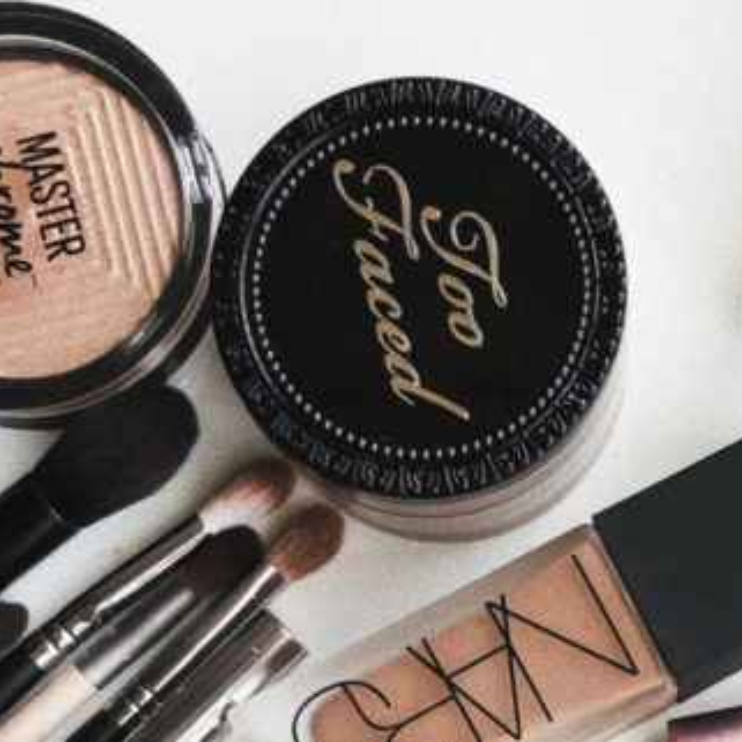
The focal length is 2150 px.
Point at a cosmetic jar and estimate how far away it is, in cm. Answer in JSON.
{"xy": [426, 306], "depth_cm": 32.3}
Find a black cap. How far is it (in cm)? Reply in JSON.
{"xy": [733, 555], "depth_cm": 33.1}
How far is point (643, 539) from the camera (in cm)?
33.3
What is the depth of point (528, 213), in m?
0.323
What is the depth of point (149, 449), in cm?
34.2
